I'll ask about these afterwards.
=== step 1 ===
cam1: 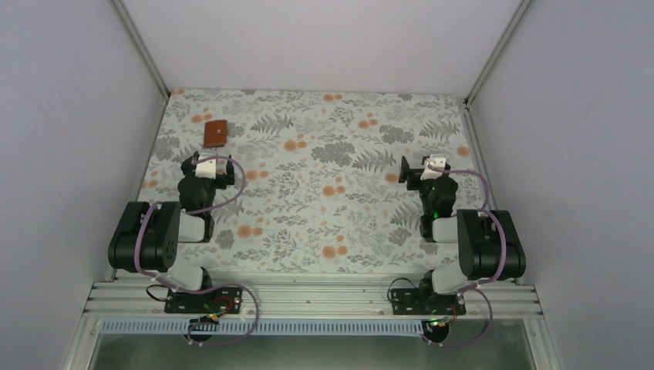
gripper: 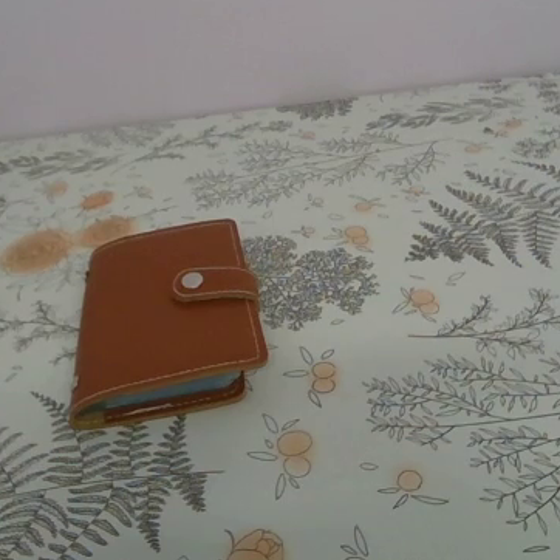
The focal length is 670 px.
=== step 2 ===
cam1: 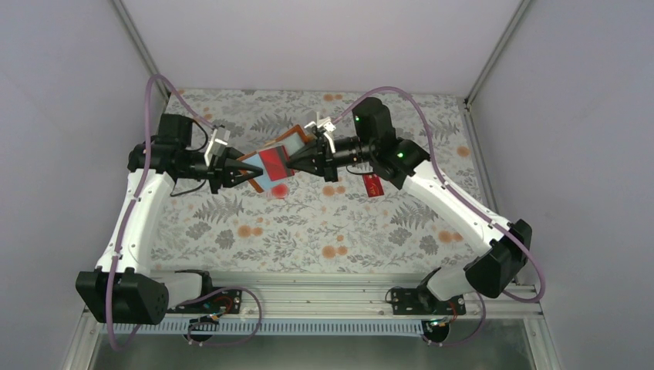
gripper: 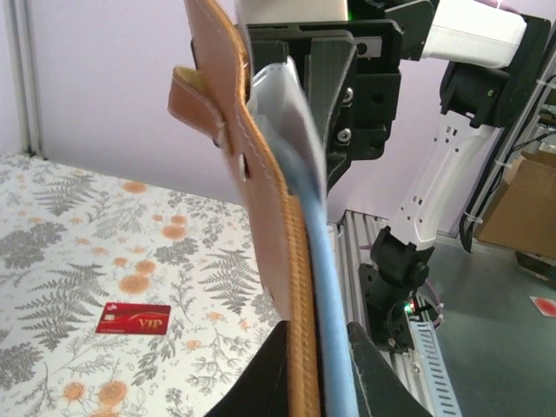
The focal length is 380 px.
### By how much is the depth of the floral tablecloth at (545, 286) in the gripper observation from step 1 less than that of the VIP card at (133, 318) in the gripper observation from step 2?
0.207 m.

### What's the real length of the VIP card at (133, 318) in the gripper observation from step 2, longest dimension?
0.087 m.

